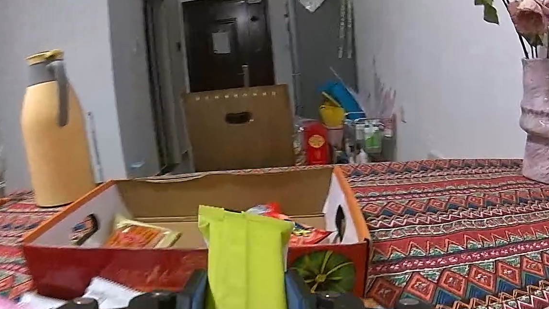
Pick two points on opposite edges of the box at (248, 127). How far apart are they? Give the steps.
Actual size ≈ 37.4 cm
Edges: (188, 133), (293, 124)
Apparent size = √((293 - 188)² + (133 - 124)²) = 105 px
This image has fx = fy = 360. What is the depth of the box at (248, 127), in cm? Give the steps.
Distance from the camera = focal length · actual size / apparent size = 360 · 37.4 / 105 = 128.2 cm
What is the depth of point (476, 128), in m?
1.03
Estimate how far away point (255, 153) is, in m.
1.27
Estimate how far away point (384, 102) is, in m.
2.17
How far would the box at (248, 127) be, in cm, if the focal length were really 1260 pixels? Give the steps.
Distance from the camera = focal length · actual size / apparent size = 1260 · 37.4 / 105 = 448.8 cm
